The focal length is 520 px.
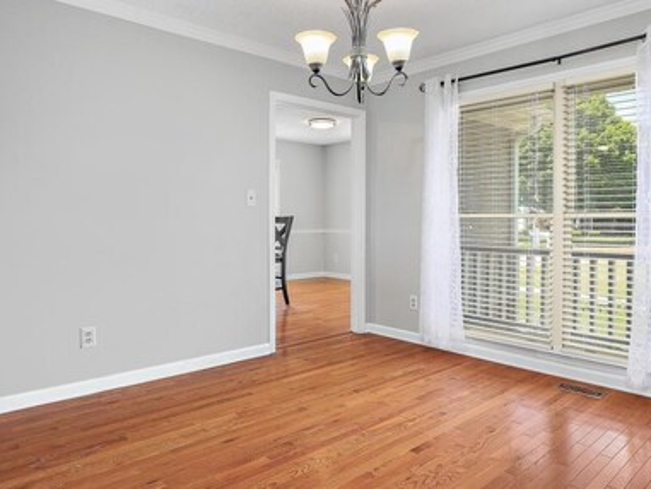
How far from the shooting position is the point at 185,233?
3787 millimetres

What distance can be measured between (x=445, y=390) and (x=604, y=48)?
2478 millimetres

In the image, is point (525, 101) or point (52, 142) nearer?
point (52, 142)

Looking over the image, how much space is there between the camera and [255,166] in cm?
416

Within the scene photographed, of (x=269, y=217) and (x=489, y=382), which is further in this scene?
(x=269, y=217)

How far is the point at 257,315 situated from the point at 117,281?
116 cm

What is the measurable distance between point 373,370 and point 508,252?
1.40 metres

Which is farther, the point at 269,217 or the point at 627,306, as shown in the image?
the point at 269,217

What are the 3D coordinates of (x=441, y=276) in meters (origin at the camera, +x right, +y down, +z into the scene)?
(0.96, 0.26, 4.20)

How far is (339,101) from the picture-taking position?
4749 millimetres

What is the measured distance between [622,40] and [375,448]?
2910 mm

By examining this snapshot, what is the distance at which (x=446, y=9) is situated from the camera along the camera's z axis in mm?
3331

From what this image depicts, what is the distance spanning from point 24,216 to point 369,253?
9.51 ft

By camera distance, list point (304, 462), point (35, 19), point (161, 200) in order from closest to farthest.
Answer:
point (304, 462)
point (35, 19)
point (161, 200)

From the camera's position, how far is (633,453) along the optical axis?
2.38 m

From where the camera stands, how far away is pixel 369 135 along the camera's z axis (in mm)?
4928

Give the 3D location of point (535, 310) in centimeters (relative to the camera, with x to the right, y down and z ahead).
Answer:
(160, 50, 384)

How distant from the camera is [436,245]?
4203 mm

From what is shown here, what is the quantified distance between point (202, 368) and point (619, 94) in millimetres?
3495

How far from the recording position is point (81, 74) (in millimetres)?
3280

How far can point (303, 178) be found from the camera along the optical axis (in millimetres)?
9472

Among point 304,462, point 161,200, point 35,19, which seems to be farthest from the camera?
point 161,200

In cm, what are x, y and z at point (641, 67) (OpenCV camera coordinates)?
(194, -108, 302)
